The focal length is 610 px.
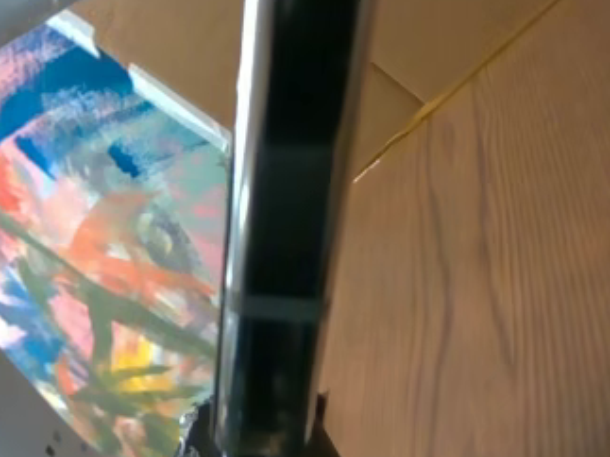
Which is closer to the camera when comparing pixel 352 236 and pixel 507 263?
pixel 507 263

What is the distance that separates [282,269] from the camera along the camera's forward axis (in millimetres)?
54

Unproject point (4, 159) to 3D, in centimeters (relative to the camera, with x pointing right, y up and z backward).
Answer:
(-49.1, 11.3, -95.2)

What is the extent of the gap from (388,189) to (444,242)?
7.25 inches

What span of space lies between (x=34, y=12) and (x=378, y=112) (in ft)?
2.036

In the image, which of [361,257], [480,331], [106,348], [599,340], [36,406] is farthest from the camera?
[106,348]

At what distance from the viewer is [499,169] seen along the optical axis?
1.843 feet

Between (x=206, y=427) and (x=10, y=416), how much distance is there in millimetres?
295

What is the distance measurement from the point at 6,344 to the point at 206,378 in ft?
1.517

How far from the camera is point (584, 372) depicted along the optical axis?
360 millimetres

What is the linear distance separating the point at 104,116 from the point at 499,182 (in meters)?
0.574

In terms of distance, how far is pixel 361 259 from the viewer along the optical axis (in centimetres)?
68.4

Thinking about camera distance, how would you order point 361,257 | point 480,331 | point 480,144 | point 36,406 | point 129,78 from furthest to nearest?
point 129,78
point 361,257
point 480,144
point 480,331
point 36,406

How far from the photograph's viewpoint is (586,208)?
440mm

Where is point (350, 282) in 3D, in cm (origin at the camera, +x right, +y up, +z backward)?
(4.7, -5.8, -67.5)

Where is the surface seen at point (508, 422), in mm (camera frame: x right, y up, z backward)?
(120, -115, -381)

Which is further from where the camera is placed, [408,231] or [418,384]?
[408,231]

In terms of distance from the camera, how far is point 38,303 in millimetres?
1170

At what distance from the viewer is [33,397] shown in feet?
1.130

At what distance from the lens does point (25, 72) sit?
843 millimetres

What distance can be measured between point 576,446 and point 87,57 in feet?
2.417

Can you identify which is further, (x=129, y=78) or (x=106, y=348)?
(x=106, y=348)

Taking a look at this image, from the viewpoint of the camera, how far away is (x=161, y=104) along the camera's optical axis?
2.754 ft
